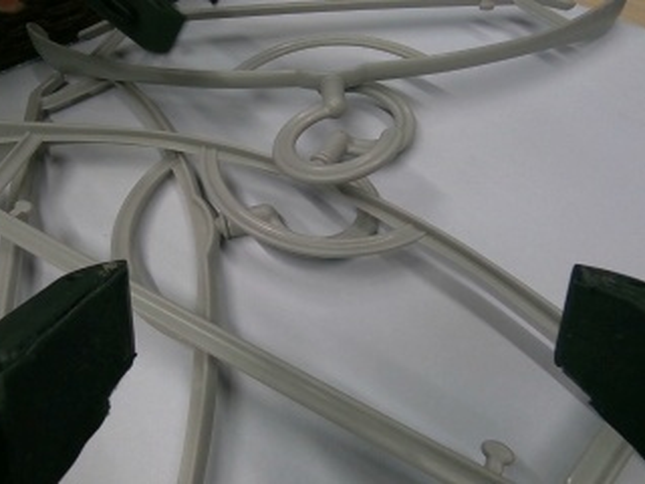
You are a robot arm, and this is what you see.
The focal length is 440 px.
> Depth-wise, which is further back, pixel column 263, row 410 or pixel column 43, row 220?
pixel column 43, row 220
> Could you check if pixel column 539, row 301 is closer to the camera than 4.3 in? Reply YES or NO.
NO.
> For the log: distance between pixel column 156, row 297 and pixel column 204, row 450 in inches? Leave out the unit.
2.4
> How much is the distance from pixel column 539, row 301 to pixel column 43, row 220 in inches? Leave out the unit.
9.7
